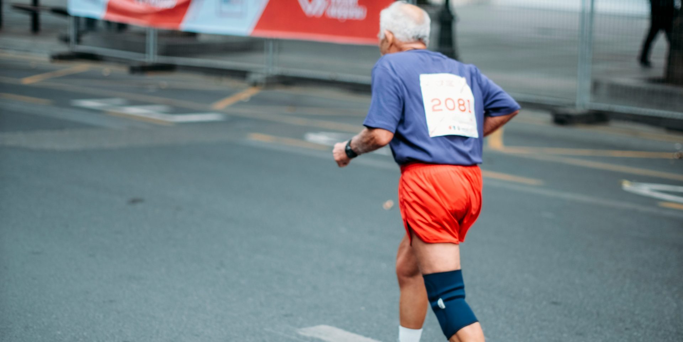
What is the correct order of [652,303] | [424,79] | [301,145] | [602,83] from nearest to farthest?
1. [424,79]
2. [652,303]
3. [301,145]
4. [602,83]

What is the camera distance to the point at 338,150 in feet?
11.7

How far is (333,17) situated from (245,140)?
4.57 m

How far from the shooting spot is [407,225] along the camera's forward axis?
11.2 ft

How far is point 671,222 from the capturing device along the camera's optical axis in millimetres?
6625

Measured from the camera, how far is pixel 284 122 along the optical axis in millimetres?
11078

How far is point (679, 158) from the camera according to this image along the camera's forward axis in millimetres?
9508

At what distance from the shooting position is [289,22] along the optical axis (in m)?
14.1

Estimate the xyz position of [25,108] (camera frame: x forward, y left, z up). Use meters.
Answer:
(11.09, 4.30, 0.85)

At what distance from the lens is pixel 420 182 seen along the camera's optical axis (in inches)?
132

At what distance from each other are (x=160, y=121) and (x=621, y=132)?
6.24 m

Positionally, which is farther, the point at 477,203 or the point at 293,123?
the point at 293,123

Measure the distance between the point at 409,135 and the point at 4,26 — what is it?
23.8 meters

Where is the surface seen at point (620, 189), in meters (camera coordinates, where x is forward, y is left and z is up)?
(7.75, -2.65, -0.18)

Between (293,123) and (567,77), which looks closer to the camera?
(293,123)

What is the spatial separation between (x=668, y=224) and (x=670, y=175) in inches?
86.2

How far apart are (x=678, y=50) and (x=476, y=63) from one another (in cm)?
707

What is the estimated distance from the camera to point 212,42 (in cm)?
1791

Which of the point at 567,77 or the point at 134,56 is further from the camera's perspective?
the point at 134,56

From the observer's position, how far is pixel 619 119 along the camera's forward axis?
11.8m

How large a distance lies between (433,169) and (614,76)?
36.5ft

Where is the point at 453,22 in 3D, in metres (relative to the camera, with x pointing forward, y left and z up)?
(15.84, -2.17, 2.88)

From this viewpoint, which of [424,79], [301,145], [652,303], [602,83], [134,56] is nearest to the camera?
[424,79]
